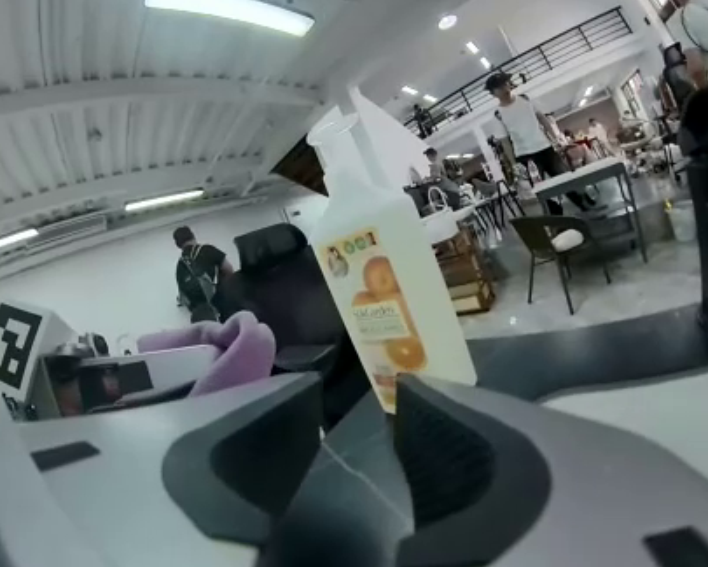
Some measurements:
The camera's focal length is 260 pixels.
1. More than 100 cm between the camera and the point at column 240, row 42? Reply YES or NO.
YES
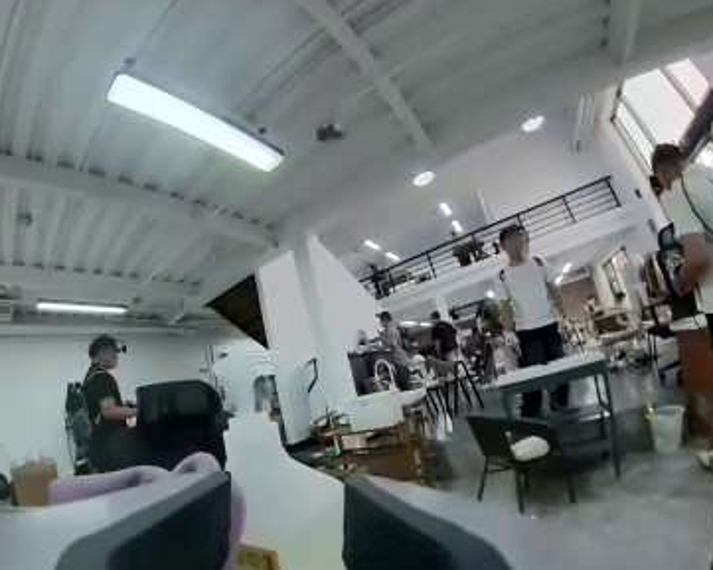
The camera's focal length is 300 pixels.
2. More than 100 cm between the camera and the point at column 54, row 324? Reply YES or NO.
YES
